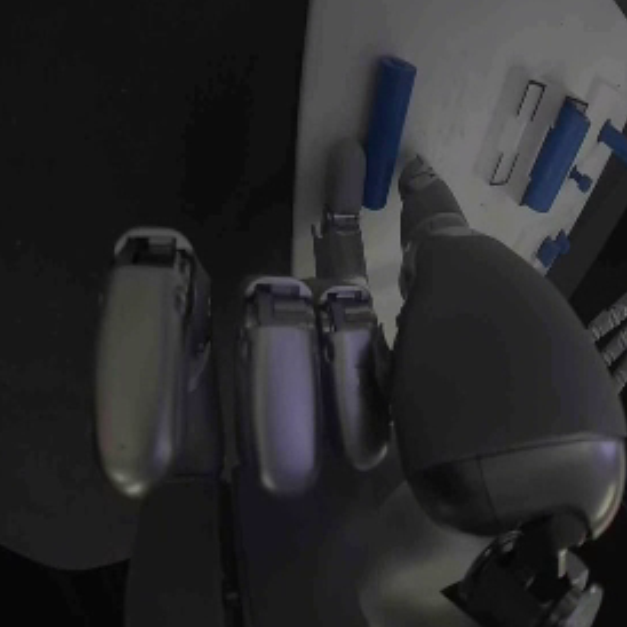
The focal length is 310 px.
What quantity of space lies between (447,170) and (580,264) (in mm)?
511

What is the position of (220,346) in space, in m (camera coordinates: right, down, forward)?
(-0.050, 0.015, 0.164)

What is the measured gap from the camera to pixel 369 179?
0.114 metres

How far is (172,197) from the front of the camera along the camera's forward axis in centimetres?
10.4

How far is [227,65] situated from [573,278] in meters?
0.662

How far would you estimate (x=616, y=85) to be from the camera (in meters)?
0.148

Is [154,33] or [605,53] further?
[605,53]

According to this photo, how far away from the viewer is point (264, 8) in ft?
0.241

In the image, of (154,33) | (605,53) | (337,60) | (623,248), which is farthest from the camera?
(623,248)

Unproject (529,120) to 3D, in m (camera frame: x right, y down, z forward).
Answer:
(0.117, -0.084, 0.125)

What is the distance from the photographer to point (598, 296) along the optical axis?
1.712 feet

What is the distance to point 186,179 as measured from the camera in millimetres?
102

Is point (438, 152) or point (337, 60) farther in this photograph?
point (438, 152)

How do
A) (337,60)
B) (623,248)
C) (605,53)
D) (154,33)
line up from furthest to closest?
(623,248) > (605,53) > (337,60) > (154,33)

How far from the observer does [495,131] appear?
0.137 meters

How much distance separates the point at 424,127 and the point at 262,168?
0.073 metres

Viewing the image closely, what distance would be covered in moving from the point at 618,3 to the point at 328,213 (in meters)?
0.252

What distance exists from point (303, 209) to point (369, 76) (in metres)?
0.051

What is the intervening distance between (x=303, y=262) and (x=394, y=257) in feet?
0.194

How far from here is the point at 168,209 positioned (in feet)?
0.346

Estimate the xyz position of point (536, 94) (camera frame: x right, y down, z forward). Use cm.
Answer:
(11.6, -9.2, 11.4)

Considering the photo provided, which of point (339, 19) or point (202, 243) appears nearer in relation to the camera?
point (339, 19)

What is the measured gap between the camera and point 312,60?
86 millimetres
